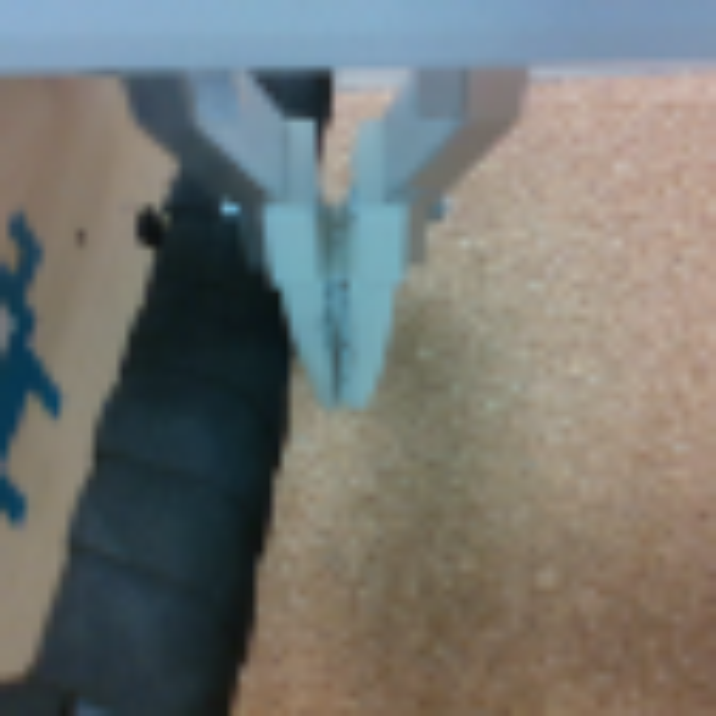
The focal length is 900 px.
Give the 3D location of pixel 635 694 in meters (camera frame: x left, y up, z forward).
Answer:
(-0.079, -0.099, 0.267)

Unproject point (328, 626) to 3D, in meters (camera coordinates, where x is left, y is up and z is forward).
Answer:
(0.012, -0.085, 0.287)

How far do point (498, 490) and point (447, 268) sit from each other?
0.105 metres

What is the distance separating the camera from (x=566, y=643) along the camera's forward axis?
27.7 cm

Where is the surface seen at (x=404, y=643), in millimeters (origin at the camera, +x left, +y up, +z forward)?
(-12, -89, 281)

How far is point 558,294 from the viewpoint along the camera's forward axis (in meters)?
0.359

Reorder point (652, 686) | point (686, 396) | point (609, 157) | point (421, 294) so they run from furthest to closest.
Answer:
point (609, 157), point (421, 294), point (686, 396), point (652, 686)

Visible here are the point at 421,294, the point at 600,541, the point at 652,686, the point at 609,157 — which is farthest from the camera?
the point at 609,157

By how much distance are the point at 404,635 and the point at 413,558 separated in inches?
1.01

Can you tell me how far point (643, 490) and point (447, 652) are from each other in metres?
0.087

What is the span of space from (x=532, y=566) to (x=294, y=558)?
0.259ft

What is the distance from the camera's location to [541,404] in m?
0.329

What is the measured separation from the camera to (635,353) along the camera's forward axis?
13.34 inches

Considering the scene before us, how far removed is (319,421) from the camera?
333 mm

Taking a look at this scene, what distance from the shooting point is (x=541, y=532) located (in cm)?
30.0

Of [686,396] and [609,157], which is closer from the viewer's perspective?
[686,396]

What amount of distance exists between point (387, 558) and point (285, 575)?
3.4 cm

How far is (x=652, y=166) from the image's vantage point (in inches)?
15.59

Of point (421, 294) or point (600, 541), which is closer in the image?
point (600, 541)

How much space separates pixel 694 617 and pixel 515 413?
0.297 ft

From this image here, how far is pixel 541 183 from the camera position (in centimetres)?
39.7

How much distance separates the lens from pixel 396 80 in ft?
1.460
